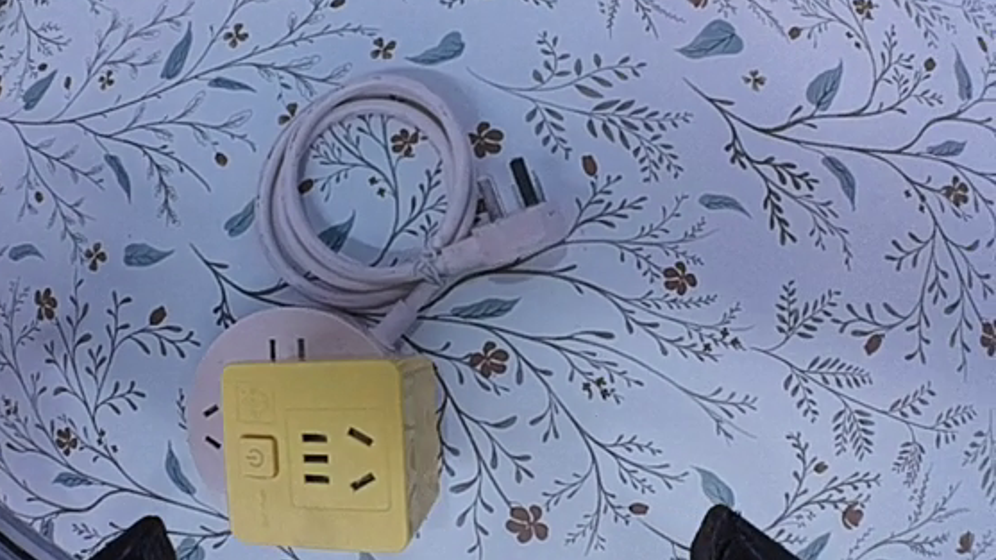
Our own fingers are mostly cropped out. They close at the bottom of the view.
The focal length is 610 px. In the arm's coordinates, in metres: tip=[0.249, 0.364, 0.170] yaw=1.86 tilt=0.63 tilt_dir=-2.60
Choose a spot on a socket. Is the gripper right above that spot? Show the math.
Socket: pixel (278, 333)
Where the gripper would land: (502, 431)
Error right in the image ≈ -0.087 m
Error up in the image ≈ 0.043 m
Image right, in the arm's axes = (cos(yaw), sin(yaw)) = (cos(1.86), sin(1.86)) = (-0.285, 0.958)
Image up, in the arm's axes = (-sin(yaw), cos(yaw)) = (-0.958, -0.285)
Move = error right × image right + error up × image up = -0.087 × (-0.285, 0.958) + 0.043 × (-0.958, -0.285) = (-0.016, -0.096) m
New position = tip + move = (0.249, 0.364) + (-0.016, -0.096) = (0.233, 0.268) m
Length of the move = √((-0.016)² + (-0.096)²) = 0.097 m
Lined up (within 0.02 m)? 0.097 ≥ 0.02, so no
